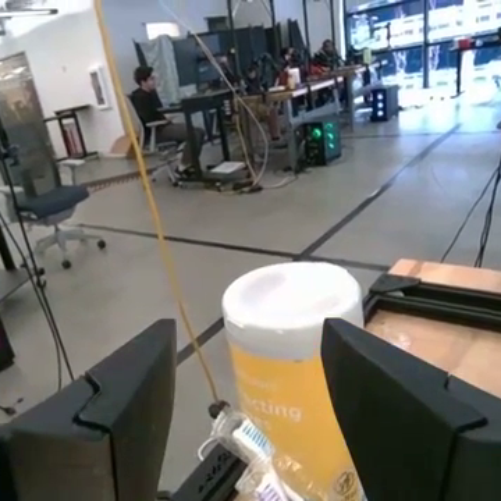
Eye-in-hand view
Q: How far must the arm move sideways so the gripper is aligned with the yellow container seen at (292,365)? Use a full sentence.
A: Seen from the wrist camera, the yellow container seen at (292,365) is offset from the fingertips by 5.0 centimeters right.
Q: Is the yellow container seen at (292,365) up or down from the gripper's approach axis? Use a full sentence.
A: For pointing at the yellow container seen at (292,365), the required vertical shift in the gripper frame is down.
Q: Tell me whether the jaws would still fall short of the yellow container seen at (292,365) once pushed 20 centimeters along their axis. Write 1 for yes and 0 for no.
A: 0
